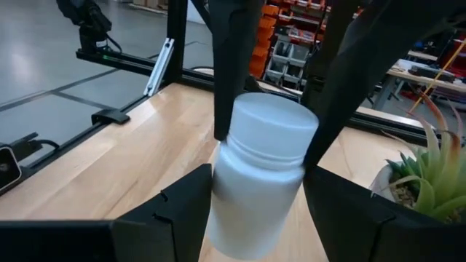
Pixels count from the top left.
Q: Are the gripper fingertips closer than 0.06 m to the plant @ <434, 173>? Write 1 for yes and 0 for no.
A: 0
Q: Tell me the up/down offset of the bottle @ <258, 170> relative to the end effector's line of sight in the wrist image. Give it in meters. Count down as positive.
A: -0.012
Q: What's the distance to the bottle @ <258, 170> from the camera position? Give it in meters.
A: 0.088
